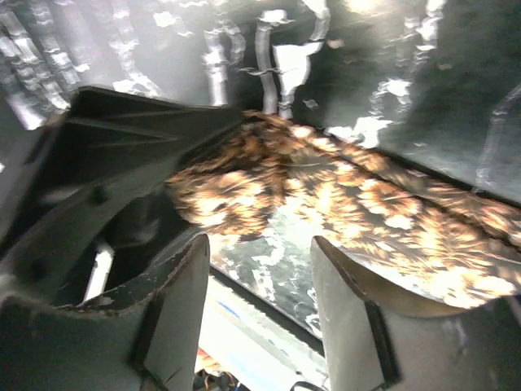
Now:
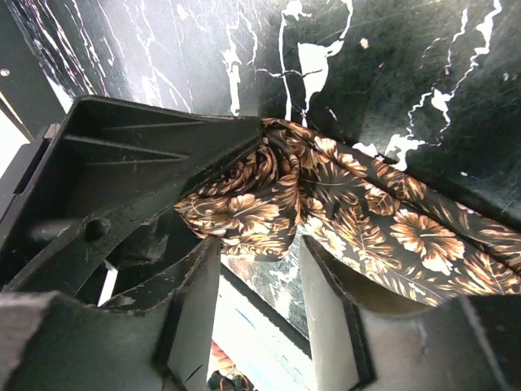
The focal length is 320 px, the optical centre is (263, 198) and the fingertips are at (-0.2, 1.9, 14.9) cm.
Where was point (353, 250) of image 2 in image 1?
[330, 222]
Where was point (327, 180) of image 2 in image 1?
[302, 162]
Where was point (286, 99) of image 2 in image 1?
[263, 96]
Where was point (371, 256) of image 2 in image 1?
[345, 224]
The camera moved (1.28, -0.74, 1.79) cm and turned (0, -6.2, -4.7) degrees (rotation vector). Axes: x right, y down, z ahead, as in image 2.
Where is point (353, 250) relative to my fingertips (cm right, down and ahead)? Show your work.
In image 1: (330, 222)
Lens distortion: small
With the camera's turn undone = (330, 222) rotated by (0, 6.2, 4.7) degrees = (365, 230)
Shift in y = 230 - 250 = -20 px
Pixels from centre = 230 - 198 = 32 px
Depth = (focal length * move down - pixels from centre * move ahead) / shift = (320 * (-0.74) - 32 * 1.79) / (-20) = (-236.8 - 57.28) / (-20) = -294.08 / (-20) = 14.7 cm
Right of the camera = (x - centre x) * depth / focal length = (353 - 263) * 14.7 / 320 = 4.1 cm
Down from the camera = (y - centre y) * depth / focal length = (250 - 198) * 14.7 / 320 = 2.4 cm
Offset = (right, down, depth) - fingertips = (4.1, 2.4, 14.7) - (-0.2, 1.9, 14.9) = (4.3, 0.5, -0.2) cm
Is that point where the fingertips would close? maybe
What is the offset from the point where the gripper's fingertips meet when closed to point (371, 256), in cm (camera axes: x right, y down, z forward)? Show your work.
In image 1: (345, 224)
Lens distortion: small
With the camera's turn undone = (345, 224) rotated by (0, 6.2, 4.7) degrees = (381, 233)
Shift in y = 233 - 256 = -23 px
Pixels from centre = 233 - 198 = 35 px
Depth = (focal length * move down - pixels from centre * move ahead) / shift = (320 * (-0.74) - 35 * 1.79) / (-23) = (-236.8 - 62.65) / (-23) = -299.45 / (-23) = 13.0 cm
Right of the camera = (x - centre x) * depth / focal length = (371 - 263) * 13.0 / 320 = 4.4 cm
Down from the camera = (y - centre y) * depth / focal length = (256 - 198) * 13.0 / 320 = 2.4 cm
Offset = (right, down, depth) - fingertips = (4.4, 2.4, 13.0) - (-0.2, 1.9, 14.9) = (4.6, 0.5, -1.9) cm
Is that point where the fingertips would close? maybe
